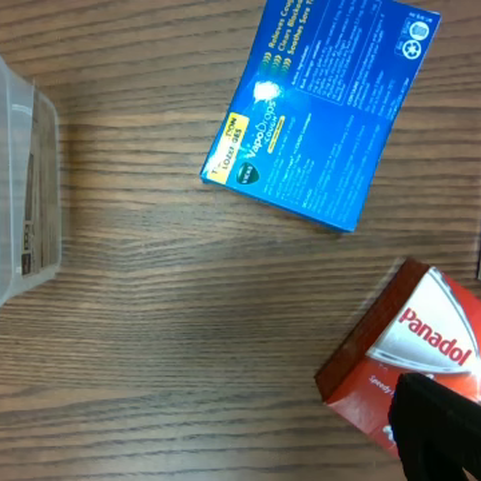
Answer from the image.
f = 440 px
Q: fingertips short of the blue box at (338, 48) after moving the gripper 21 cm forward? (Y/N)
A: N
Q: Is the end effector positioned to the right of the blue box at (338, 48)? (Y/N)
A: N
